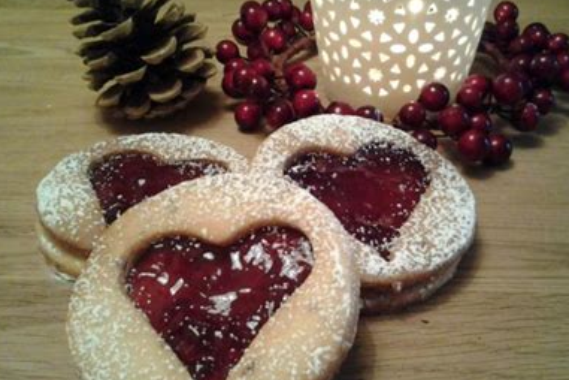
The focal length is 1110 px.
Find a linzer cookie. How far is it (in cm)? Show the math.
Location: (380, 202)
Edges: (290, 124), (451, 271)
Size in the image = √((451 - 290)² + (271 - 124)²) = 218 px
Physical size ≈ 6.0 cm
Distance from the camera = focal length · physical size / size in the image = 1110 · 6.0 / 218 = 30.6 cm
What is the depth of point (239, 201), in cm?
28.7
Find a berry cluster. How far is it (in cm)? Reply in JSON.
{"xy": [432, 108], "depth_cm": 34.3}
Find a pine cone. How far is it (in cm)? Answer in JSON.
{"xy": [136, 38], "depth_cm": 34.8}
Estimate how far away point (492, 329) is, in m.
0.29
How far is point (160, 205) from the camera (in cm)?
28.7
